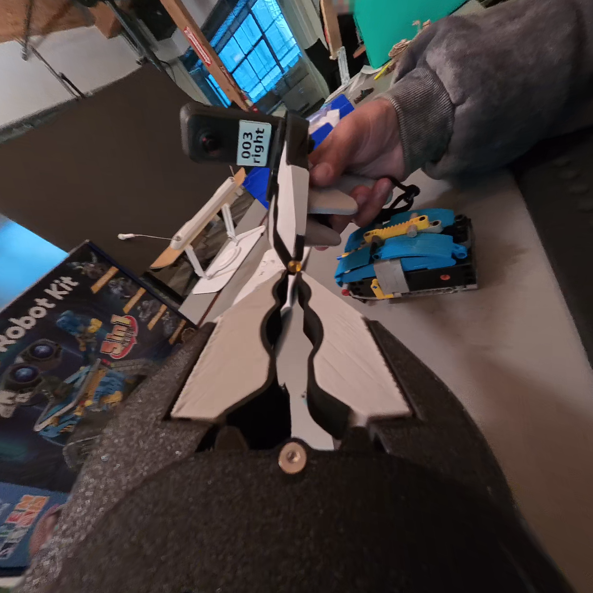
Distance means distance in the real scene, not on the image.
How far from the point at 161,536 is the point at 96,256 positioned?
0.41 meters

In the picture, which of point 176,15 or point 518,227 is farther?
point 176,15

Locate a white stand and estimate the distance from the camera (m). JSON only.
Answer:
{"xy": [213, 277], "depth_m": 0.627}

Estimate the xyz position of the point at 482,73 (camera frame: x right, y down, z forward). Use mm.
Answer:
(140, -168, 187)

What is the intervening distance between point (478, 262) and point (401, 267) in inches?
2.84

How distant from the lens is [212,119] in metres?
0.21

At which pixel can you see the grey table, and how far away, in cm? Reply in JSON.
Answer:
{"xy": [449, 336], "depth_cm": 19.4}

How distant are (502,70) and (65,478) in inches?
22.54

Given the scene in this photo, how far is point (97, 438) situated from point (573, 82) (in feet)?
1.93

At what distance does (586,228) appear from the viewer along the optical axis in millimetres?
166

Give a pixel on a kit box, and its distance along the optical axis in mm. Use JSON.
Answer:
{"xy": [80, 336], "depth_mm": 317}

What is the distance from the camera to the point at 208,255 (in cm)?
308.9

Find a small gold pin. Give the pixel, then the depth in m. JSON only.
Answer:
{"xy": [294, 266], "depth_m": 0.147}

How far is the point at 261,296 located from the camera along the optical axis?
109 millimetres

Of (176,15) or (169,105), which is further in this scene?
(176,15)

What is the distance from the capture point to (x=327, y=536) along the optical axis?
0.136 feet

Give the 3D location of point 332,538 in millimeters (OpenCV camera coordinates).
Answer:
(6, 40, 41)

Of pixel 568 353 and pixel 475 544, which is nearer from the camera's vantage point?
pixel 475 544

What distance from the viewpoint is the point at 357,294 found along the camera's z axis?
26.6 centimetres

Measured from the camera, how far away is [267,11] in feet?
16.00

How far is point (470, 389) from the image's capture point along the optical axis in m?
0.17
